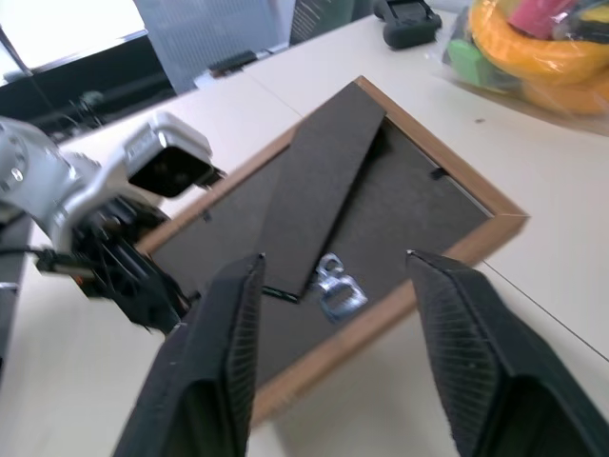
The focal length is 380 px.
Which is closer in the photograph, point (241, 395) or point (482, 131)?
point (241, 395)

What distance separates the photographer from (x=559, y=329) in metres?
0.25

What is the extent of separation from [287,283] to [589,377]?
7.73 inches

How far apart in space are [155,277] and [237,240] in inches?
1.79

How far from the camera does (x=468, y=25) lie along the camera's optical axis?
0.45 m

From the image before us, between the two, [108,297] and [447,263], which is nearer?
[447,263]

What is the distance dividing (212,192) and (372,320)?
11.5 centimetres

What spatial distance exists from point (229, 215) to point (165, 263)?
44 millimetres

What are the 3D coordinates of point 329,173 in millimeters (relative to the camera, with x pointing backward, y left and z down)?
(-190, -16, -27)

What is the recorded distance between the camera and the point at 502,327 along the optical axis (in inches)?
2.56

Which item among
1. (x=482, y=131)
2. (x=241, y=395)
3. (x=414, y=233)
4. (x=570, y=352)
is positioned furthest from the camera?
(x=482, y=131)

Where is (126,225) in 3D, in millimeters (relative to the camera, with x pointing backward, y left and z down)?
(-218, 101, -2)

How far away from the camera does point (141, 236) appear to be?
0.732 feet

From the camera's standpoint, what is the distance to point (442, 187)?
17.0 cm

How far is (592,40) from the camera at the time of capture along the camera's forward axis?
330 mm

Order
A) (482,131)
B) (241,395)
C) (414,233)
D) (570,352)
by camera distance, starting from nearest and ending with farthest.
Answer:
(241,395) → (414,233) → (570,352) → (482,131)

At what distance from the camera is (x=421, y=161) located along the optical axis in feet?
0.59

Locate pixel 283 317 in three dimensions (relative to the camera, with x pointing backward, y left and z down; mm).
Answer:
(-171, 7, 41)

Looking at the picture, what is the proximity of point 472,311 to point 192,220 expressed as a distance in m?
0.17

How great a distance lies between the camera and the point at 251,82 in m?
0.69

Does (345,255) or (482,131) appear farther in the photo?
(482,131)

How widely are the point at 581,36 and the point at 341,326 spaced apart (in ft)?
1.21

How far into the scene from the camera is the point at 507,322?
0.217 ft
